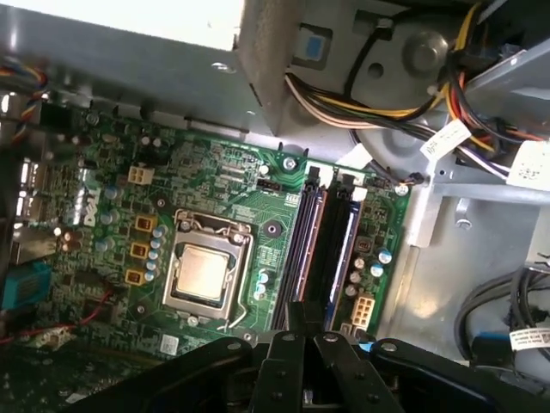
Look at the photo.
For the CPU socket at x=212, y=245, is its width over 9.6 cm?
Nope.
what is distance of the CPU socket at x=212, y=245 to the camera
21.9 cm.
